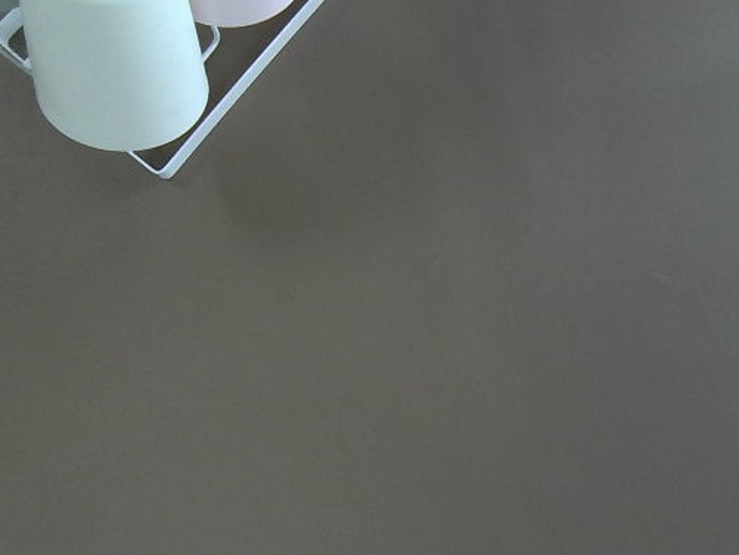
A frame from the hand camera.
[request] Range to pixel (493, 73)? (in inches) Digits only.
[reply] 16.3
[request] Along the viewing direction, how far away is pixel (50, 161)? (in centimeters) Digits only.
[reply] 41.6
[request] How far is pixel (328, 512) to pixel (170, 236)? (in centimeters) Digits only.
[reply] 18.5
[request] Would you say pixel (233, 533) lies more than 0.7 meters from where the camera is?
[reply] no
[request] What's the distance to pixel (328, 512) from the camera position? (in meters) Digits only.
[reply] 0.394
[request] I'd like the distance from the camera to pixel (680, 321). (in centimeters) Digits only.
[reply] 40.0
